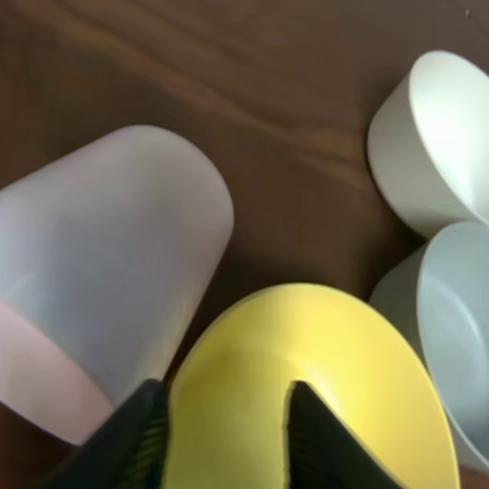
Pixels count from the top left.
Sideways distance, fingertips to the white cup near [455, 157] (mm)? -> Right by 160mm.
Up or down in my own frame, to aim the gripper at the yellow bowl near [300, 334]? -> Down.
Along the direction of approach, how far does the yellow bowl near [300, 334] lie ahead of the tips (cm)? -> 8.6cm.
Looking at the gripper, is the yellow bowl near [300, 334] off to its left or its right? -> Right.
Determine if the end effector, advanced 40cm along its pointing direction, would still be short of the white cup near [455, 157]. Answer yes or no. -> No.
